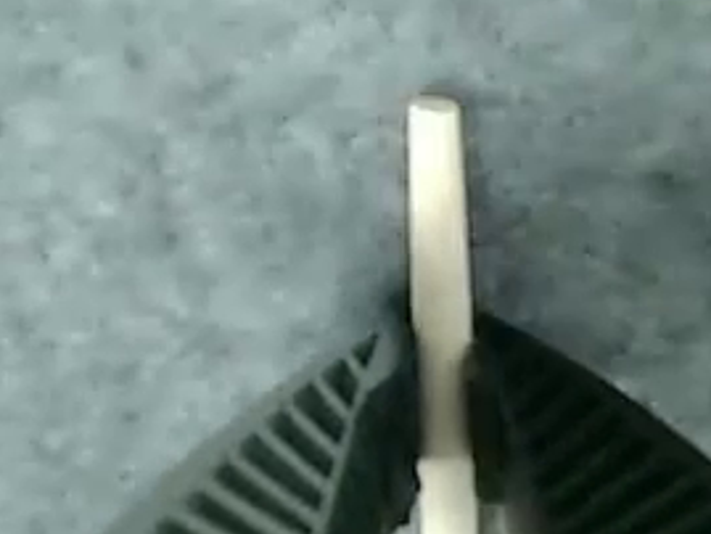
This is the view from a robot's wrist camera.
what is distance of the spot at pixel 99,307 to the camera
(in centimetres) 13
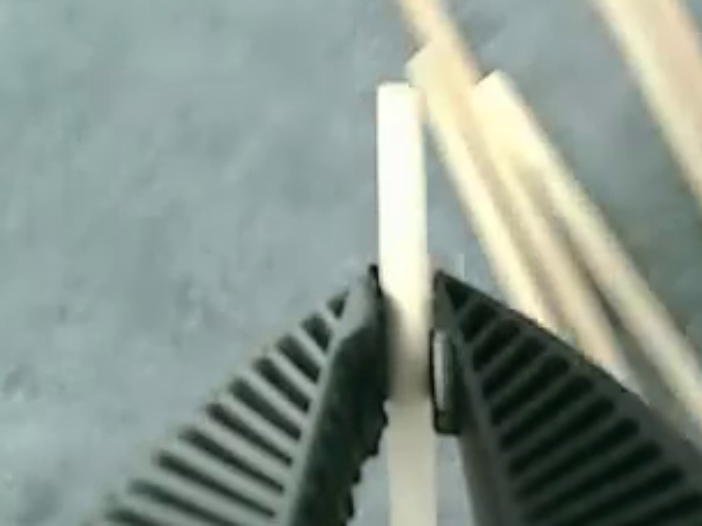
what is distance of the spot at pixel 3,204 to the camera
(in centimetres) 26
